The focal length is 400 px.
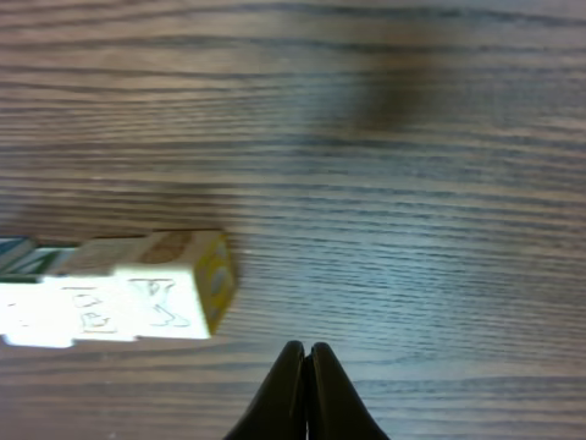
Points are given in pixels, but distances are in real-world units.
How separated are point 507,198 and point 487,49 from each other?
0.047 metres

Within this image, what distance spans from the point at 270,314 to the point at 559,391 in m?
0.121

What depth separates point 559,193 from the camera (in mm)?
123

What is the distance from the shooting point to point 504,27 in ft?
0.352

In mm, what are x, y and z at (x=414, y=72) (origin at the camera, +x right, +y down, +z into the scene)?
(36, -44, 117)

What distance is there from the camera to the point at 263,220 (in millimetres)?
149

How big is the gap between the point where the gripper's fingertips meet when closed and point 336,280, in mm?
62

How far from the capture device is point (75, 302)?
0.476 feet

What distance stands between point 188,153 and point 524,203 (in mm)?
116

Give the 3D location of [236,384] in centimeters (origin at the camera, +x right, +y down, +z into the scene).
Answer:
(-2.7, 7.9, 19.2)

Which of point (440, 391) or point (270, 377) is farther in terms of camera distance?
point (440, 391)

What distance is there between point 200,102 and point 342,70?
0.049 m

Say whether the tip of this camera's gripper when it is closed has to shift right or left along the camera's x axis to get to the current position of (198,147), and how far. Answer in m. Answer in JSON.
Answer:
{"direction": "left", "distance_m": 0.036}

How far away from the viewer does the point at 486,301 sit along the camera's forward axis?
14.5cm

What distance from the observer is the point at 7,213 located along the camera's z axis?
0.174m

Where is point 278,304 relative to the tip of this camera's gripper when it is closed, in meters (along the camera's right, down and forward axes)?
(-0.009, 0.001, 0.071)

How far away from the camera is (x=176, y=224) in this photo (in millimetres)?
159

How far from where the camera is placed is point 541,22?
0.344 ft

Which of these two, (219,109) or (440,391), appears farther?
(440,391)

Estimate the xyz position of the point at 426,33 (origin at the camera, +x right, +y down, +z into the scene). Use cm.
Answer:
(3.9, -5.4, 11.2)

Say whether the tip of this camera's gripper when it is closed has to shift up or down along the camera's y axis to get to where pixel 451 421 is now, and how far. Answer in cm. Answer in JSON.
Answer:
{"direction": "down", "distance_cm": 5.5}

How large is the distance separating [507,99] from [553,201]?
0.122 feet

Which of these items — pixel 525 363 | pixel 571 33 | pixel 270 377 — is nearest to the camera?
pixel 270 377

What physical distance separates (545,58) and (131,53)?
0.418 feet

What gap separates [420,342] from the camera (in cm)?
15.9

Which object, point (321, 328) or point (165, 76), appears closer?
point (165, 76)

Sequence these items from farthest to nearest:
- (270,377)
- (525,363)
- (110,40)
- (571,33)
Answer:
(525,363), (110,40), (571,33), (270,377)
